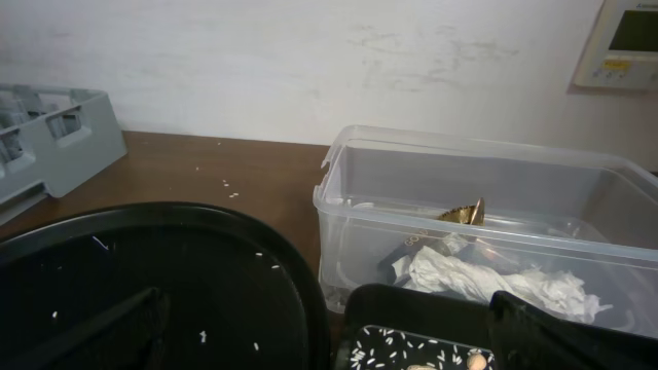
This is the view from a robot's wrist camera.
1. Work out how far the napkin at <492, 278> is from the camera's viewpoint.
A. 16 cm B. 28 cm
B. 28 cm
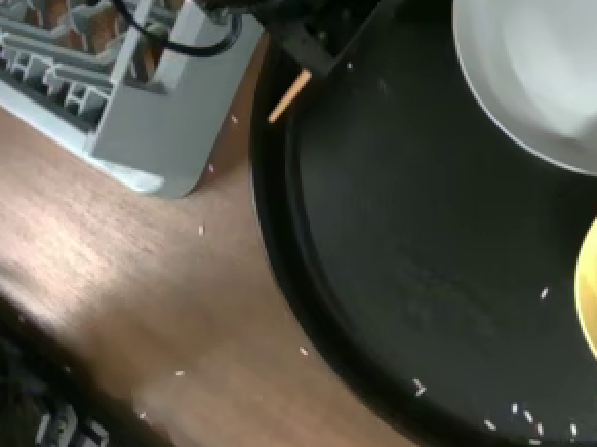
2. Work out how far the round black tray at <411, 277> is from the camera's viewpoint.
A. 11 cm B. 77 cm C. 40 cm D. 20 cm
C. 40 cm
